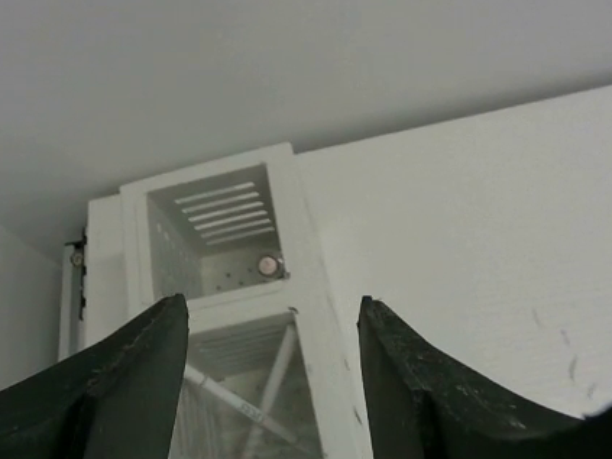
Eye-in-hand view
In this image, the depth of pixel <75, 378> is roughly 8.9 cm.
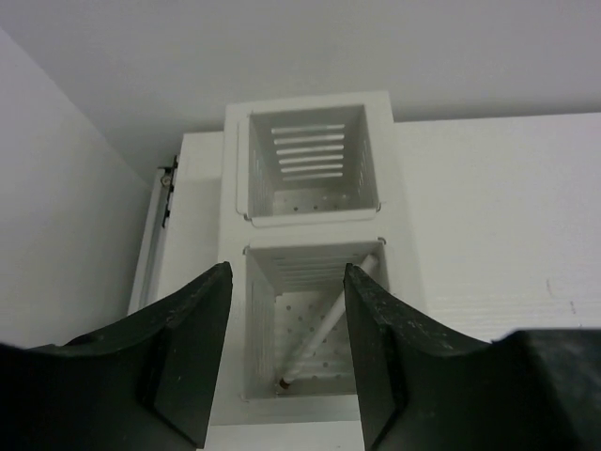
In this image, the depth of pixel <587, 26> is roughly 28.9 cm.
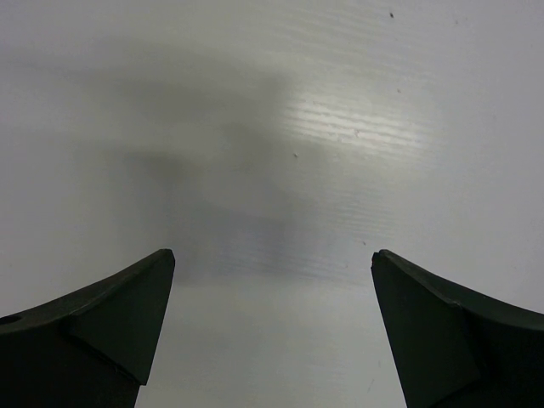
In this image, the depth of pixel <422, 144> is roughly 21.2 cm.
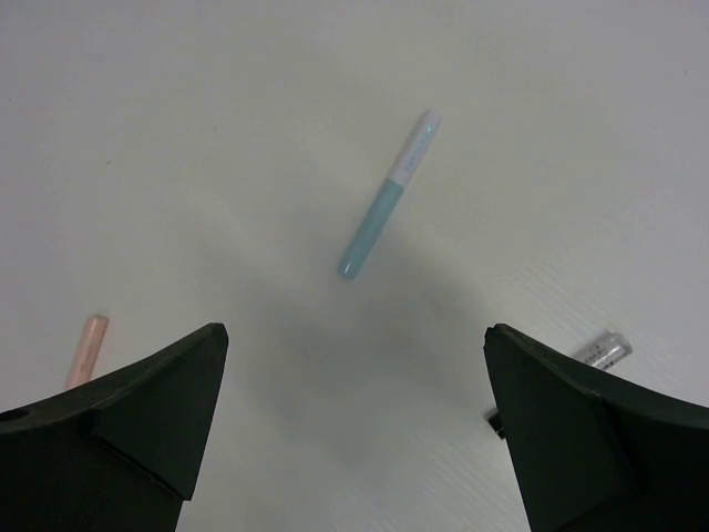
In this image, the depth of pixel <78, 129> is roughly 35.1 cm.
